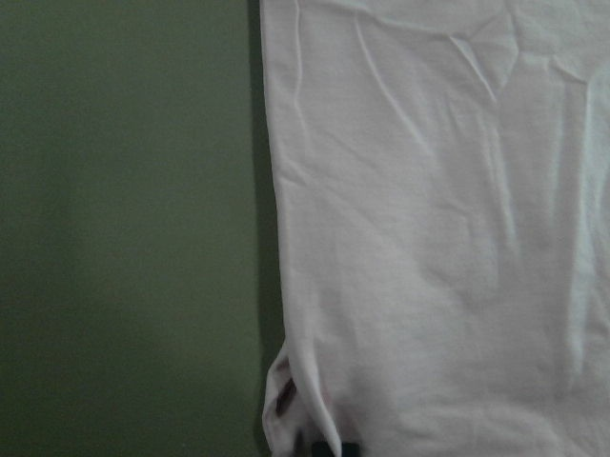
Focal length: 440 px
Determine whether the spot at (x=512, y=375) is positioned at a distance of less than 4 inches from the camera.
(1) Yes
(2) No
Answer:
2
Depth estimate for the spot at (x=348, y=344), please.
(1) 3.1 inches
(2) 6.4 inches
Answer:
2
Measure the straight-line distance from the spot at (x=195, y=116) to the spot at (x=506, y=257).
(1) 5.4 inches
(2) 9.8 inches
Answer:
1
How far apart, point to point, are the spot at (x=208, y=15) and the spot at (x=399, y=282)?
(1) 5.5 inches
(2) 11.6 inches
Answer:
1
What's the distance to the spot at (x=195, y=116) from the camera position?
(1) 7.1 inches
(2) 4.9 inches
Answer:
1
